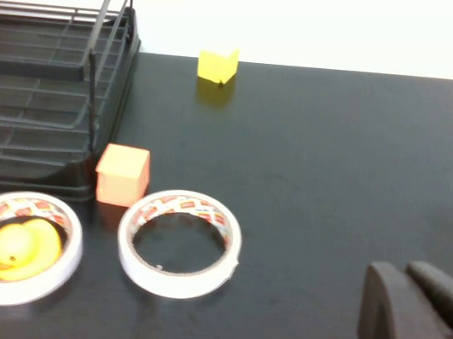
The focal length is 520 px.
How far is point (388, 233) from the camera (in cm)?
44.6
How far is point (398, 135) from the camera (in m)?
0.554
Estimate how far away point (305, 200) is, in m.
0.467
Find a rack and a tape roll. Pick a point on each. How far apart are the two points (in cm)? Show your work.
Rack: pixel (57, 97), depth ~ 53.4 cm
Tape roll: pixel (161, 283), depth ~ 37.2 cm
Gap across the image ~ 19.4 cm
Depth gap = 53.4 - 37.2 = 16.2 cm
Total distance = sqrt(gap across the image**2 + depth gap**2) = sqrt(19.4**2 + 16.2**2) = 25.3 cm
